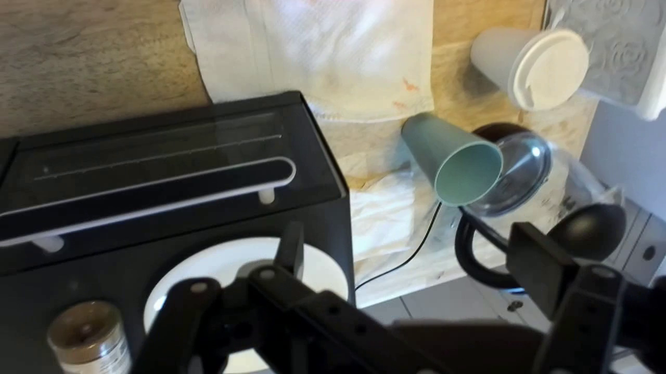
Point (471, 86) appears at a camera distance of 520 millimetres.
Of point (331, 304) and point (286, 192), the one sitting further away is point (286, 192).
Of point (62, 351) and point (40, 14), the one farther from the camera is point (40, 14).
Point (471, 86) lies at a distance from point (40, 14) of about 485 millimetres.
The estimated depth of point (613, 244) from the camera is 543 millimetres.
Along the camera's viewing axis, point (418, 174) is 594 millimetres out.
Between point (286, 192) and point (331, 304), the distance is 223 millimetres.
